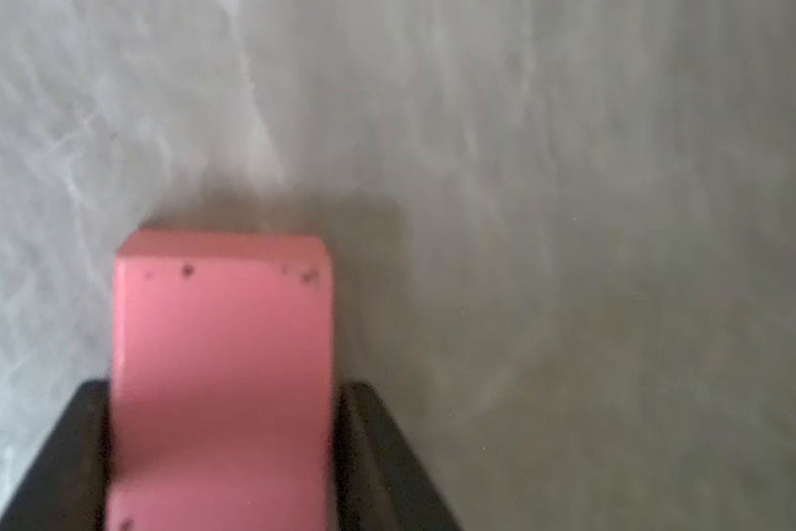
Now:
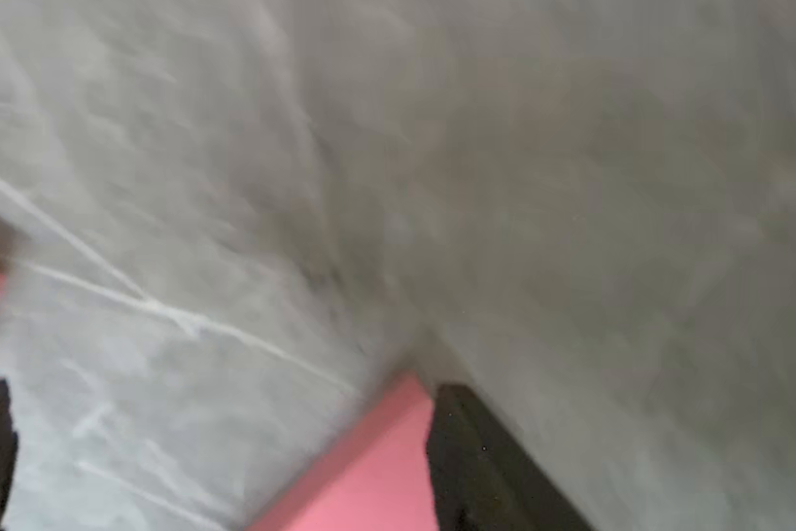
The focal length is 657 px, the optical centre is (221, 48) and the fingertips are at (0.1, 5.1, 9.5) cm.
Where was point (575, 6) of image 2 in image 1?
[778, 228]
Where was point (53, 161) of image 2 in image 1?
out of view
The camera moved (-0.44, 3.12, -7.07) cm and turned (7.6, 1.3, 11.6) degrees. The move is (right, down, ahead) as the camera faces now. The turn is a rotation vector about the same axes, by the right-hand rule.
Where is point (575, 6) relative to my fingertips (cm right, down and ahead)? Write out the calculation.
Same point in image 1: (778, 228)
Lens distortion: small
Without the rotation = (778, 228) rotated by (-7.6, -1.3, -11.6) degrees = (805, 202)
Parallax in x = 805 - 575 = 230 px
Pixels from centre = 805 - 221 = 584 px
Depth = (focal length · move right - pixels from centre · move ahead) / parallax = (657 · (-0.44) - 584 · (-7.07)) / 230 = (-289.08 - (-4128.88)) / 230 = 3839.8 / 230 = 16.7 cm
Right of the camera = (x - centre x) · depth / focal length = (575 - 221) · 16.7 / 657 = 9.0 cm
Down from the camera = (y - centre y) · depth / focal length = (6 - 48) · 16.7 / 657 = -1.1 cm
From the fingertips = (right, down, depth) - fingertips = (9.0, -1.1, 16.7) - (0.1, 5.1, 9.5) = (8.9, -6.2, 7.2) cm
Would closing now pinch that exact spot? no
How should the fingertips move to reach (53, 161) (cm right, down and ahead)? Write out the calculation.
Same point in image 1: out of view, so can't triangulate
Depth ≈ 16.4 cm
Right of the camera ≈ -4.2 cm
Down from the camera ≈ 2.6 cm
From the fingertips = (right, down, depth) - fingertips = (-4.2, 2.6, 16.4) - (0.1, 5.1, 9.5) = (-4.3, -2.5, 6.9) cm
Would closing now pinch that exact spot? no
